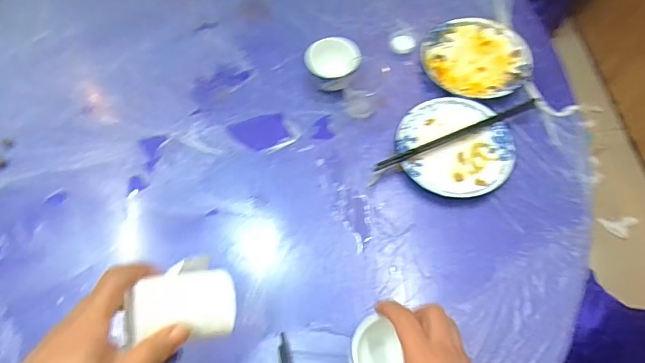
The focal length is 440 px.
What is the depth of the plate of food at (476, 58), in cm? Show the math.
Endpoints: (420, 59), (533, 59)
Physical size ≈ 17.4 cm
Size in the image = 533 − 420 = 113 px
Distance = focal length × physical size ÷ size in the image = 440 × 17.4 ÷ 113 = 67.8 cm
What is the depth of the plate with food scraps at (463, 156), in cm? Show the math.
Endpoints: (394, 147), (515, 147)
Physical size ≈ 17.0 cm
Size in the image = 515 − 394 = 121 px
Distance = focal length × physical size ÷ size in the image = 440 × 17.0 ÷ 121 = 61.8 cm
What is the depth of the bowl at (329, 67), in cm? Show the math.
Endpoints: (303, 60), (361, 60)
Physical size ≈ 8.6 cm
Size in the image = 361 − 303 = 58 px
Distance = focal length × physical size ÷ size in the image = 440 × 8.6 ÷ 58 = 65.2 cm
